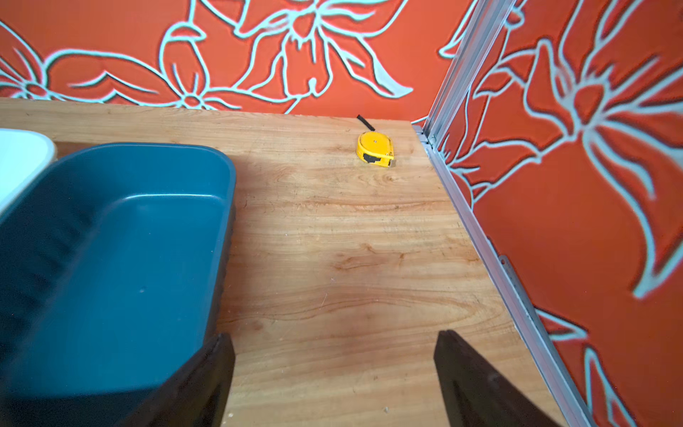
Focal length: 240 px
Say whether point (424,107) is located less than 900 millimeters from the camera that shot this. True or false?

true

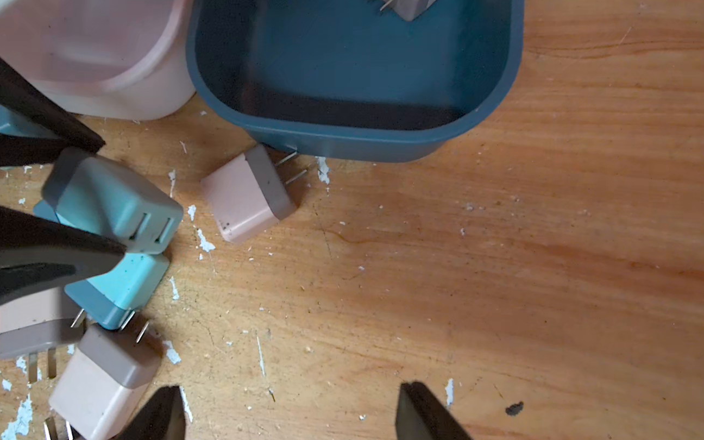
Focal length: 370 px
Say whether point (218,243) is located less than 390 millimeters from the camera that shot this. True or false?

true

